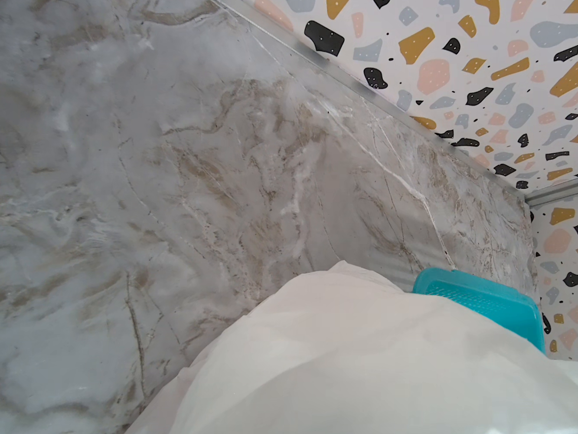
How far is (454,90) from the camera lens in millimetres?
457

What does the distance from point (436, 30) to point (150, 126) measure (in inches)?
14.47

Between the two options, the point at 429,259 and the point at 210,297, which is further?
the point at 429,259

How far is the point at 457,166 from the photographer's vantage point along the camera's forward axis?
1.720 feet

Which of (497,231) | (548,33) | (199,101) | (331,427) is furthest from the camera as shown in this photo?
(497,231)

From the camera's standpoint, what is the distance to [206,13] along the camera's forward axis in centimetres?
34.7

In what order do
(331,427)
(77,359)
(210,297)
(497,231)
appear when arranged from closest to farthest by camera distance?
1. (331,427)
2. (77,359)
3. (210,297)
4. (497,231)

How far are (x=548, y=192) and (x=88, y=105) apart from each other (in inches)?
35.24

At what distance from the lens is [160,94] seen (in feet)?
0.987

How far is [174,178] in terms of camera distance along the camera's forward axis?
0.286 metres

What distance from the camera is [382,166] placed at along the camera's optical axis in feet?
1.387

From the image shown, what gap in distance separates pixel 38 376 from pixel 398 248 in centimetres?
37.5

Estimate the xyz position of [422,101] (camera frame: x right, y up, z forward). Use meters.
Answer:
(0.232, 0.185, 0.490)

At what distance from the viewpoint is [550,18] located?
0.340 m

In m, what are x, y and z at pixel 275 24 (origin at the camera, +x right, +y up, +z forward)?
(-0.014, 0.231, 0.405)

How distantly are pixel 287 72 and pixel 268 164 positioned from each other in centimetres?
12.3

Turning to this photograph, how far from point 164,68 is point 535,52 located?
47.3 centimetres

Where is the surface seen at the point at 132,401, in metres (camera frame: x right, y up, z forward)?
(-0.115, -0.130, 0.230)

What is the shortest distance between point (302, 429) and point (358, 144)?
0.370 meters

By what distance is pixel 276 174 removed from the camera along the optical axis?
1.104 ft

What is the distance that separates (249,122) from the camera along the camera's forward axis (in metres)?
0.336

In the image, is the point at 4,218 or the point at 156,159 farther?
the point at 156,159

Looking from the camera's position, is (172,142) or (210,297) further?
(172,142)
